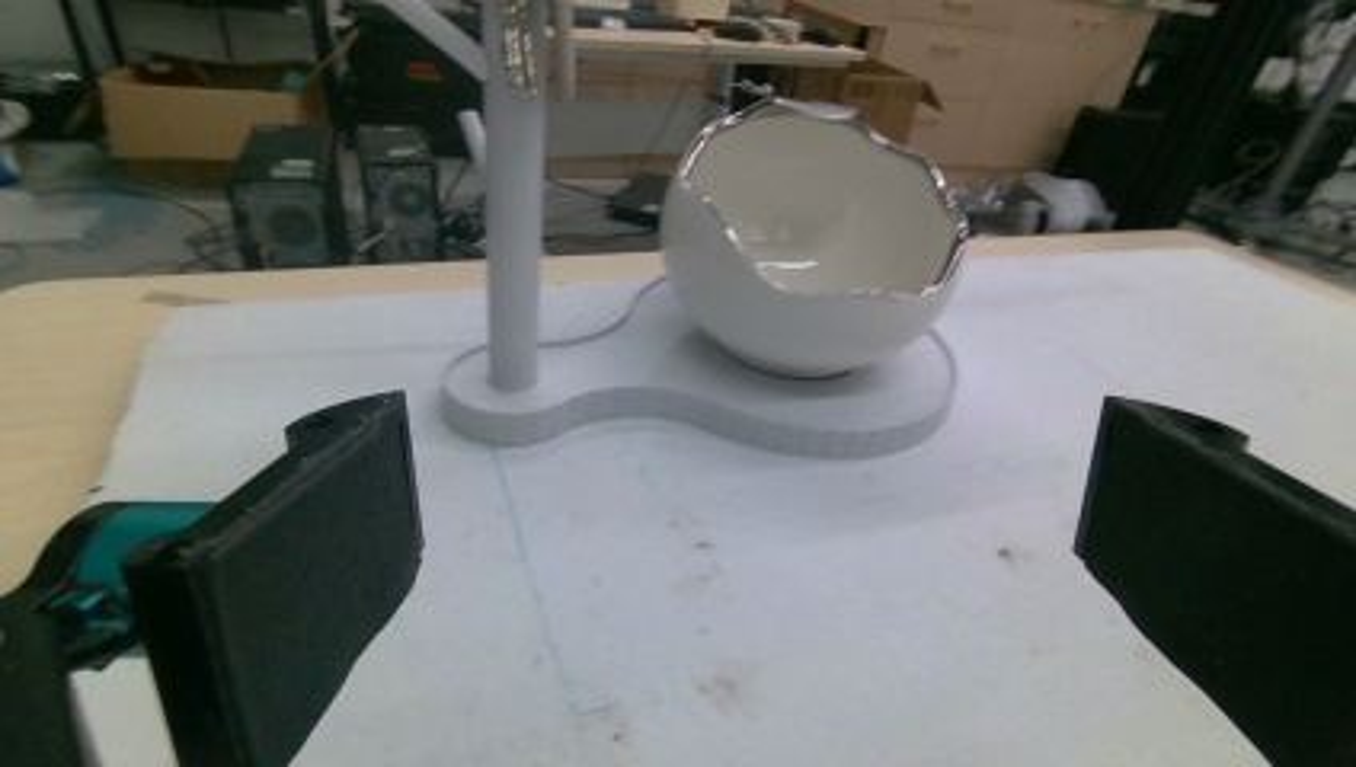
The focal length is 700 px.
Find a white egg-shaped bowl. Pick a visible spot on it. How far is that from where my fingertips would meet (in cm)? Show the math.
Where the fingertips would meet: at (737, 429), depth ~ 11.4 cm
White egg-shaped bowl: at (810, 228), depth ~ 36.4 cm
Ahead = object depth - fingertip depth = 36.4 - 11.4 = 25.0 cm
Right of the fingertips ~ 6.0 cm
Down from the fingertips ~ -8.9 cm
Total distance = sqrt(ahead**2 + right**2 + down**2) = sqrt(25.0**2 + 6.0**2 + (-8.9)**2) = 27.2 cm
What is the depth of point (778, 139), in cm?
33.2
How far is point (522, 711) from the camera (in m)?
0.187
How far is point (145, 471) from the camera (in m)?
0.242
